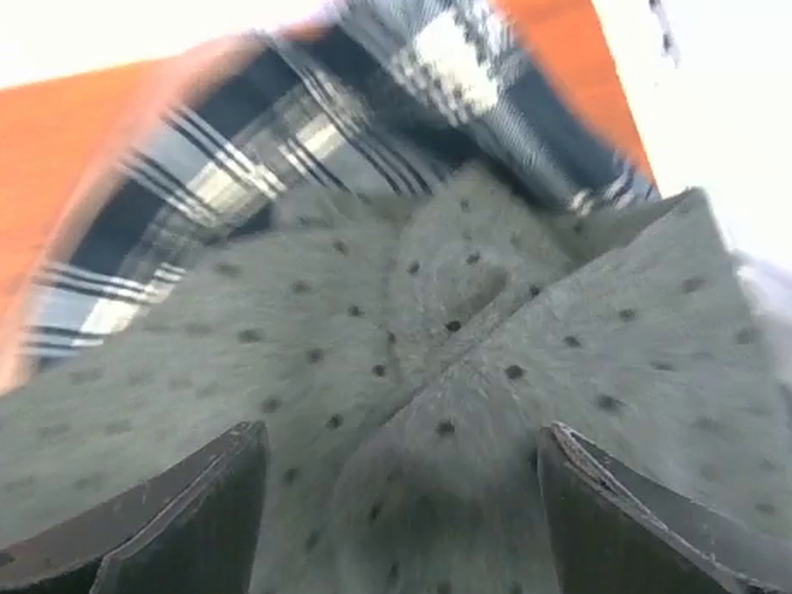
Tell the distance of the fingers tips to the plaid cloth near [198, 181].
The plaid cloth near [198, 181] is 17.7 cm away.

